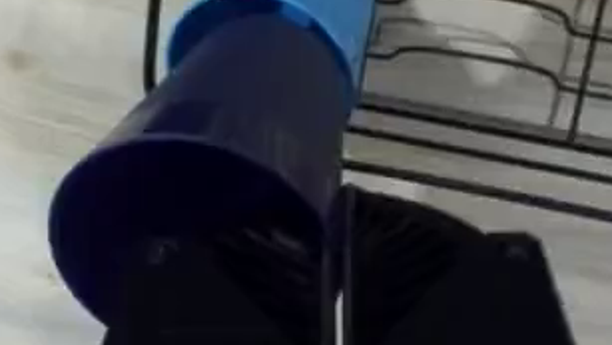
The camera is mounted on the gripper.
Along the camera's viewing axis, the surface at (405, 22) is 37.3 centimeters out.
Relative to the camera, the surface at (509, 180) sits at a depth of 38.4 centimeters.
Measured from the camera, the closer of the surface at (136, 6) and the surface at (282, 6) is the surface at (282, 6).
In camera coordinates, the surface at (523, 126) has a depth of 37.5 centimeters.
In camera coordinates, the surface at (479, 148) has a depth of 38.2 centimeters.
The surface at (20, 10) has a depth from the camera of 41.1 centimeters.
